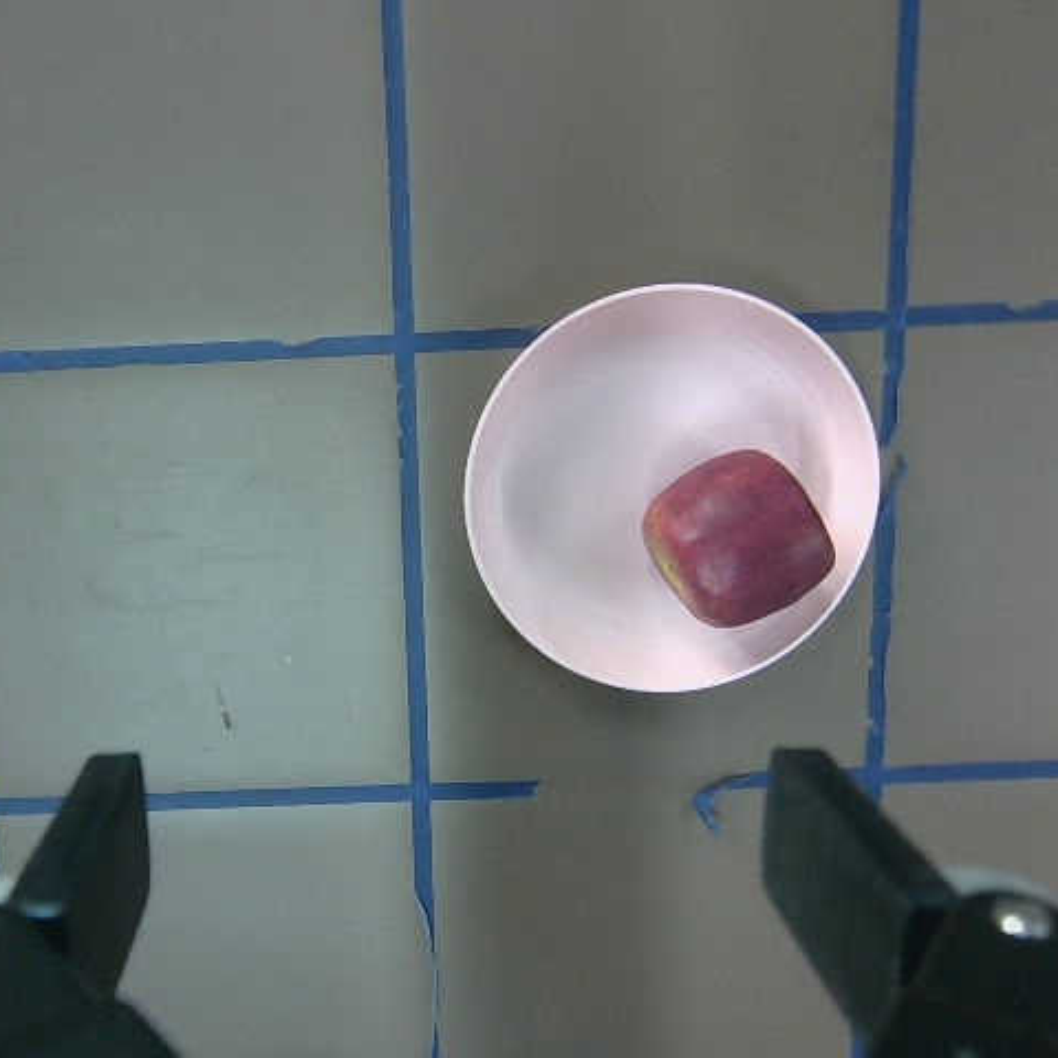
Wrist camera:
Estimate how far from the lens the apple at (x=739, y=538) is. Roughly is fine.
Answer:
Somewhere near 44 centimetres.
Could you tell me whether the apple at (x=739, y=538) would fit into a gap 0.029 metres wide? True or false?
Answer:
false
